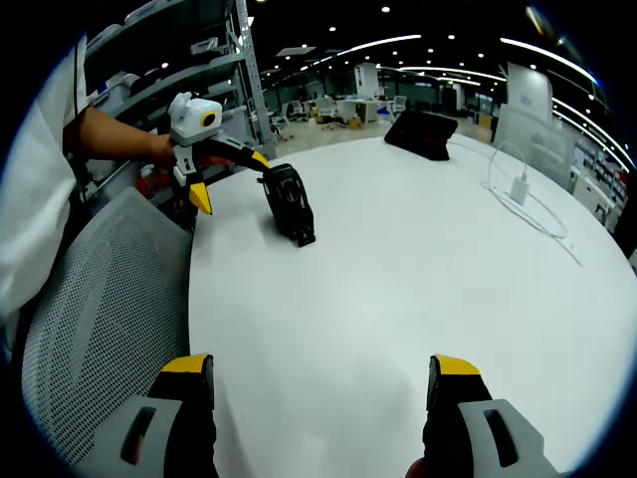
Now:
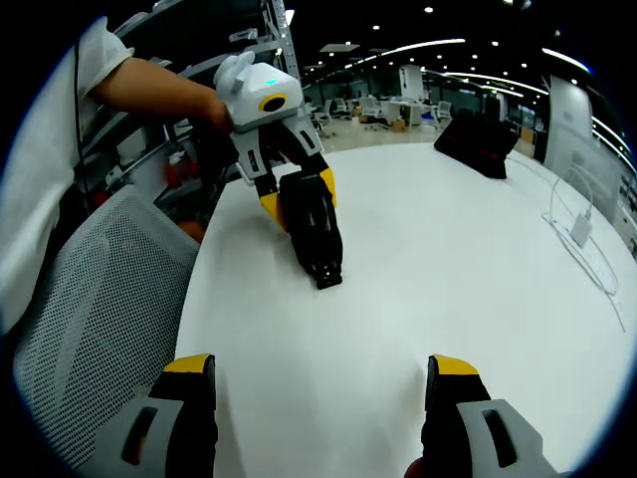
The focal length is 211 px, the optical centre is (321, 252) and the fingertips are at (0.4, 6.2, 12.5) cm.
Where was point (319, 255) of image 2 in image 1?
[299, 224]
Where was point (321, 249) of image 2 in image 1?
[300, 220]
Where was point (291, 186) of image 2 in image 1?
[271, 176]
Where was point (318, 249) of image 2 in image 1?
[298, 220]
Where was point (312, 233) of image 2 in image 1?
[292, 208]
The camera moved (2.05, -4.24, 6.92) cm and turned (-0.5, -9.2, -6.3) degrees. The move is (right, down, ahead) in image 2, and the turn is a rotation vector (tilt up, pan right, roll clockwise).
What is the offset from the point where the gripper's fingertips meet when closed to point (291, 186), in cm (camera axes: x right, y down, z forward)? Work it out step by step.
In image 1: (271, 176)
Lens distortion: too large to triangulate
Depth by eye ≈ 19.5 cm
Right of the camera ≈ -3.0 cm
Down from the camera ≈ -6.4 cm
From the fingertips = (right, down, depth) - fingertips = (-3.0, -6.4, 19.5) - (0.4, 6.2, 12.5) = (-3.4, -12.6, 7.0) cm
Between the fingers? no
